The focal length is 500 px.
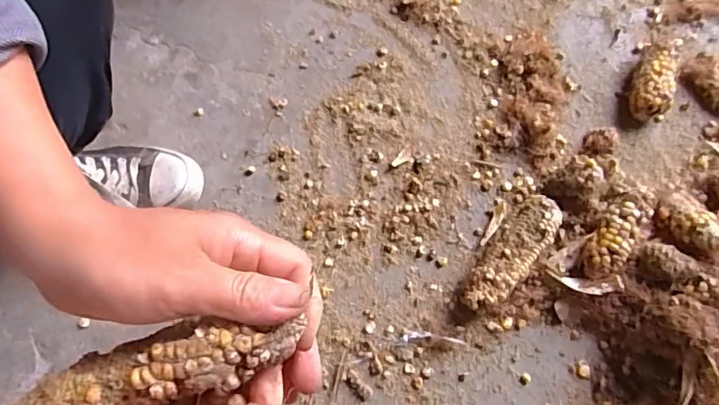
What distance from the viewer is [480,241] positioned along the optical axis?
52.8 centimetres

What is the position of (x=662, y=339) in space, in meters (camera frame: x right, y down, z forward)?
(0.273, 0.123, 0.446)

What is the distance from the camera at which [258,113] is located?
601 mm

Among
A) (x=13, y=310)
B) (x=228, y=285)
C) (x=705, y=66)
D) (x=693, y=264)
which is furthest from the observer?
(x=705, y=66)

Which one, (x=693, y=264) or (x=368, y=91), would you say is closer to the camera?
(x=693, y=264)

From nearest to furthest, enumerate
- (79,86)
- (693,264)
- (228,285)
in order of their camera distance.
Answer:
(228,285)
(79,86)
(693,264)

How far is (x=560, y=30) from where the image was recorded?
24.55 inches

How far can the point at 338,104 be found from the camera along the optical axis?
1.953 feet

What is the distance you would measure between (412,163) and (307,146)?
125mm

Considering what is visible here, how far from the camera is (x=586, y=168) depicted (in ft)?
1.65

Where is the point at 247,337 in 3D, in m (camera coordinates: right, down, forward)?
(-0.046, 0.055, 0.204)

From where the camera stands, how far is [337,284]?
1.709ft

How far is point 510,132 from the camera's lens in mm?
566

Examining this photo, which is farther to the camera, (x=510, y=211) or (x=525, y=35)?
(x=525, y=35)

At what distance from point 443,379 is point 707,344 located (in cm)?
22.4

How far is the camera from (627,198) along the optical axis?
1.606 ft

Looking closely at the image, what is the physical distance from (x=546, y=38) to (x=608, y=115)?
12.3 centimetres

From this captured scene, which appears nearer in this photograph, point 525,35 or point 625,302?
point 625,302

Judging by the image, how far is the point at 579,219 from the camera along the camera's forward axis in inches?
20.27

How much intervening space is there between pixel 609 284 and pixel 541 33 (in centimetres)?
32.5

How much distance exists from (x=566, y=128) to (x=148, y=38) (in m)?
0.54

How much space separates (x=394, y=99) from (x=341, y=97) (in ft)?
0.21

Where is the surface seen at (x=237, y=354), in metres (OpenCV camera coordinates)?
(-0.050, 0.062, 0.202)
